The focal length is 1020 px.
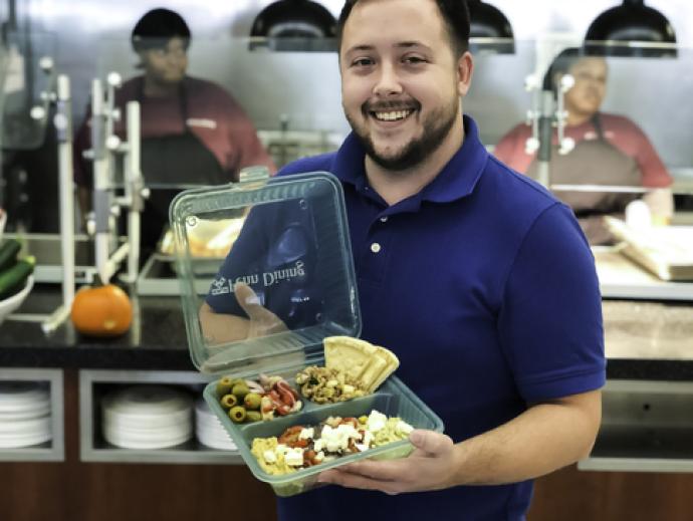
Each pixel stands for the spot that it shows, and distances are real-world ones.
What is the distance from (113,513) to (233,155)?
105 centimetres

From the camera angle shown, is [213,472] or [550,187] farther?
[550,187]

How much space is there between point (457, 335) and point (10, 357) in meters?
1.26

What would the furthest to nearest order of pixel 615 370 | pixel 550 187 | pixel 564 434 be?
1. pixel 550 187
2. pixel 615 370
3. pixel 564 434

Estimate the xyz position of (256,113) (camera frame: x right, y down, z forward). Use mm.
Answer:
(-253, -412, 2873)

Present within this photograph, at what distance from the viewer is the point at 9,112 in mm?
3125

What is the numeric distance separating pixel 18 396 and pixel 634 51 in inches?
71.5

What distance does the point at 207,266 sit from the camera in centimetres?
211

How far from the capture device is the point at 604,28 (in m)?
2.82

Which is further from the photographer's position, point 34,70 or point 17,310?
point 34,70

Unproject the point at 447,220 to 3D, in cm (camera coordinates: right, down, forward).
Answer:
(14, -6, 144)

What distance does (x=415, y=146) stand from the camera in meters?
1.42

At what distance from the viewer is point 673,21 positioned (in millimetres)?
4004

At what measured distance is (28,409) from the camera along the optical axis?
2322mm

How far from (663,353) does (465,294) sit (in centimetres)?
105

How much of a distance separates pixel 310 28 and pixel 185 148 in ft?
1.59

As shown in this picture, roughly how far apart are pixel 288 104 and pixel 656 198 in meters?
1.05

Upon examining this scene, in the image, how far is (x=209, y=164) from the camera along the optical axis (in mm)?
2908

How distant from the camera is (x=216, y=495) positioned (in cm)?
236

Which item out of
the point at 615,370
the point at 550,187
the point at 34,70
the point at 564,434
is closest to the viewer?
the point at 564,434

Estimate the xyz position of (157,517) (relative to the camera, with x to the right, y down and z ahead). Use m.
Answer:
(-0.44, 0.60, 2.37)

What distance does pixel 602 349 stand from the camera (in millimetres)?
1398

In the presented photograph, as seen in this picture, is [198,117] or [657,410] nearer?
[657,410]
